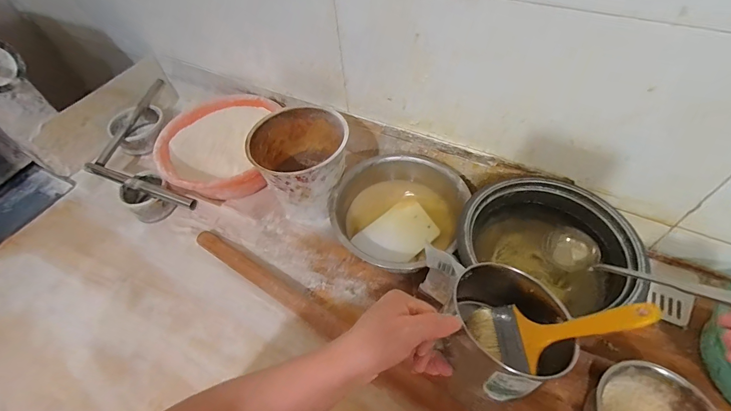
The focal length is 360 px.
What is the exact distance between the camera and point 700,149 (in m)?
0.47

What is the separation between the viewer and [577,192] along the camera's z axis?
581mm

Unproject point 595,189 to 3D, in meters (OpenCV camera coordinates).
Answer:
(0.376, -0.028, 0.587)

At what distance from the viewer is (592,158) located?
0.55 m

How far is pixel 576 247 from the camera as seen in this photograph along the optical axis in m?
0.48

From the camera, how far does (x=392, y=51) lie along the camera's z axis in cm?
57.4

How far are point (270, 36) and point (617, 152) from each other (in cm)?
65.5

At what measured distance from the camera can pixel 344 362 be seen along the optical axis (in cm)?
33.2

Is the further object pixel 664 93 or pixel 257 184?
pixel 257 184

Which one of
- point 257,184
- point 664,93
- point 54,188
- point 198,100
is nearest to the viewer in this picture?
point 664,93

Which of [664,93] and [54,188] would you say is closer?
[664,93]

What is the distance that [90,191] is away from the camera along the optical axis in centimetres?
85.6

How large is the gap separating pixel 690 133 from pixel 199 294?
0.78m

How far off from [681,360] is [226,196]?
83.2 cm

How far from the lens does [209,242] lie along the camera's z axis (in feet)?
2.25

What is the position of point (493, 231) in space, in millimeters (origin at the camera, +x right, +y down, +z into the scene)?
(227, 44, 636)

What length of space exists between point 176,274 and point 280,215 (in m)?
0.22

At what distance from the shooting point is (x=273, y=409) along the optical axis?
32.7 centimetres

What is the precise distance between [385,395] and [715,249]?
57.5 cm

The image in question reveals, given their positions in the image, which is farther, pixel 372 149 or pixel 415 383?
pixel 372 149

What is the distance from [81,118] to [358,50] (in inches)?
30.03

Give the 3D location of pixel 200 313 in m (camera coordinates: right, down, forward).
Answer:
(-0.289, 0.187, 0.627)

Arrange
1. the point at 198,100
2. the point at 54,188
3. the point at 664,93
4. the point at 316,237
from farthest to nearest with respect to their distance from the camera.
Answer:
the point at 198,100 > the point at 54,188 > the point at 316,237 > the point at 664,93
